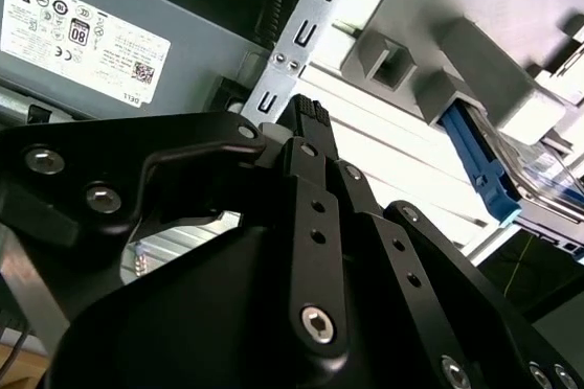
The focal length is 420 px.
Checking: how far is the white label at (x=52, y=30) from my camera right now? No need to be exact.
approx. 20 centimeters
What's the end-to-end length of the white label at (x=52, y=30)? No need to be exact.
approx. 8 centimeters
